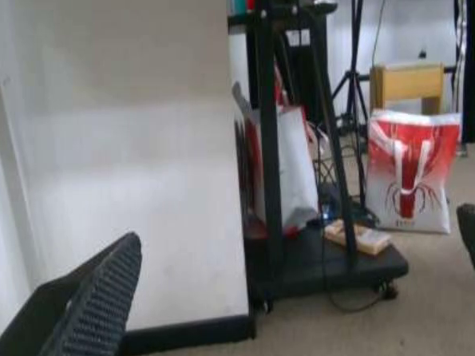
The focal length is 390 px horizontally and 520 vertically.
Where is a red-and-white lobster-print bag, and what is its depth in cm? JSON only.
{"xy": [412, 148], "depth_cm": 131.8}
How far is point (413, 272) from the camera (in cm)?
115.3
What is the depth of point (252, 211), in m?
1.191
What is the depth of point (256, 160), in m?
1.117
